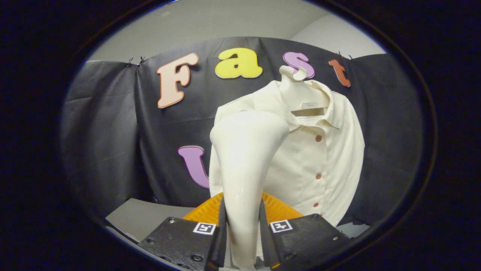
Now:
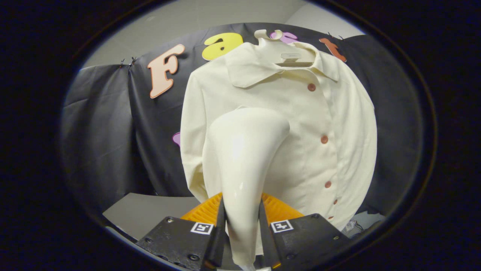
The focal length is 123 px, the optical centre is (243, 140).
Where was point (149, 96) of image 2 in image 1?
[157, 105]
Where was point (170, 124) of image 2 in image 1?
[176, 136]
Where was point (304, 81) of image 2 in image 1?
[314, 133]
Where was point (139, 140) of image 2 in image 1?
[143, 148]
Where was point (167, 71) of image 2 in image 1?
[178, 82]
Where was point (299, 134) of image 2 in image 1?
[302, 174]
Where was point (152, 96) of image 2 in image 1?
[159, 106]
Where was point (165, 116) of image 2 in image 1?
[172, 129]
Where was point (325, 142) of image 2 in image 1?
[319, 179]
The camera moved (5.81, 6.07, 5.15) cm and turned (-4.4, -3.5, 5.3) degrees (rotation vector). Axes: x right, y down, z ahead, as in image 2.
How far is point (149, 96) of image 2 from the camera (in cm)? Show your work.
In image 1: (157, 105)
Lens distortion: too large to triangulate
Depth ~ 49.3 cm
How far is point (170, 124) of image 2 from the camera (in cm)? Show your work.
In image 1: (176, 136)
Lens distortion: too large to triangulate
Depth ~ 53.0 cm
